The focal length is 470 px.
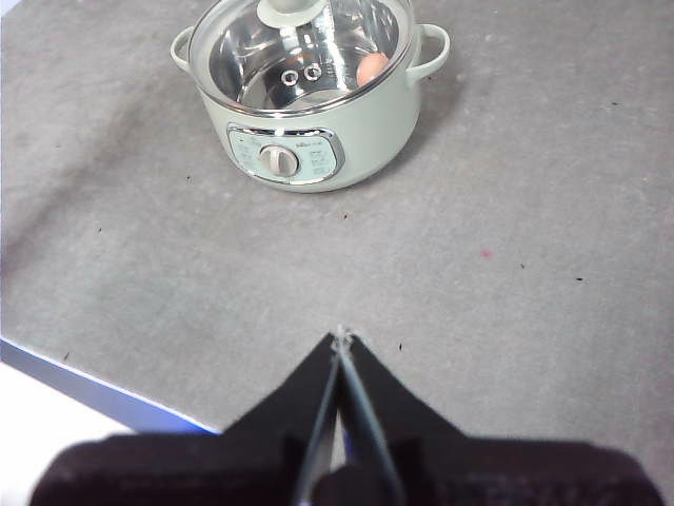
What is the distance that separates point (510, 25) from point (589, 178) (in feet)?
0.881

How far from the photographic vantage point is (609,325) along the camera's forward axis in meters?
0.434

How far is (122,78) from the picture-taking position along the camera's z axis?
71.2 cm

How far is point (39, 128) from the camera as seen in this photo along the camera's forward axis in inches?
26.90

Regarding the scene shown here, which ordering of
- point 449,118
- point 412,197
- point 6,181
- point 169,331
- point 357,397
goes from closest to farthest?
point 357,397
point 169,331
point 412,197
point 449,118
point 6,181

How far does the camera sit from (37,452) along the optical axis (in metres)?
0.447

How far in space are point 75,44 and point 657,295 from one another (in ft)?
2.894

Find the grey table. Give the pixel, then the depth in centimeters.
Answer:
[506,265], 47.8 centimeters

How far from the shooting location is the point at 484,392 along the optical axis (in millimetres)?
420

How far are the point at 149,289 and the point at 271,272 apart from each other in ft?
0.451

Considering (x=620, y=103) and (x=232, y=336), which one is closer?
(x=232, y=336)

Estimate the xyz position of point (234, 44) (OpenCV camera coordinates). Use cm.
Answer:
(-12.5, -23.4, 53.9)

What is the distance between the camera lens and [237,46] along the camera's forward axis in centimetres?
54.2

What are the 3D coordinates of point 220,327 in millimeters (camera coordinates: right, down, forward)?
(-129, 78, 490)

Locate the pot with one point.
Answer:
[311,105]

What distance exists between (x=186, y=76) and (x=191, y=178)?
19.3 centimetres

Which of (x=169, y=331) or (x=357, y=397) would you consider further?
(x=169, y=331)

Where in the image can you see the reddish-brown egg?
[371, 71]

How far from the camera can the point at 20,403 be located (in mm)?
474

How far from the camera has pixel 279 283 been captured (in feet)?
1.660
